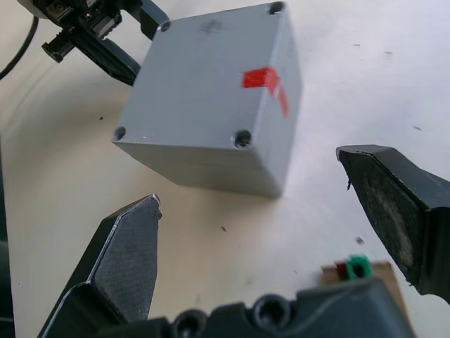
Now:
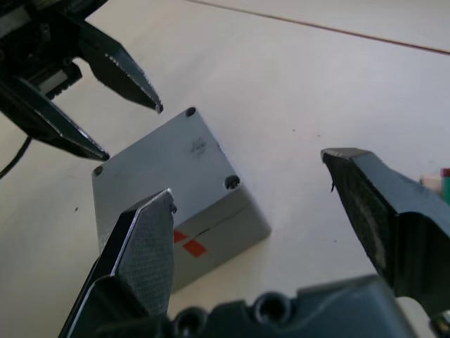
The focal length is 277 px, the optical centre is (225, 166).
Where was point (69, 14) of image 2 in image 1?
out of view
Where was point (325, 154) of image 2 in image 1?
on the gripper
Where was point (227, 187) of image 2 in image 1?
moved
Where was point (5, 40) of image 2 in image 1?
out of view
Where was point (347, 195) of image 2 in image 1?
on the gripper
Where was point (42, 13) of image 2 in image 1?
out of view
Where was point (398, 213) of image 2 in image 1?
on the gripper
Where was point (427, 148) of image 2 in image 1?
out of view
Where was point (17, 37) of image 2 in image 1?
out of view
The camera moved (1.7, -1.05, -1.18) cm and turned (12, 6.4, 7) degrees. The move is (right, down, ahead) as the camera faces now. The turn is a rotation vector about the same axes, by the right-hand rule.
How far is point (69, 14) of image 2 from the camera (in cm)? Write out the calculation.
Same point in image 1: out of view, so can't triangulate
Depth ≈ 14.1 cm
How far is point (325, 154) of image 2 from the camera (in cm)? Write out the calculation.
Same point in image 1: it moves with the camera, so can't triangulate
Depth ≈ 10.1 cm
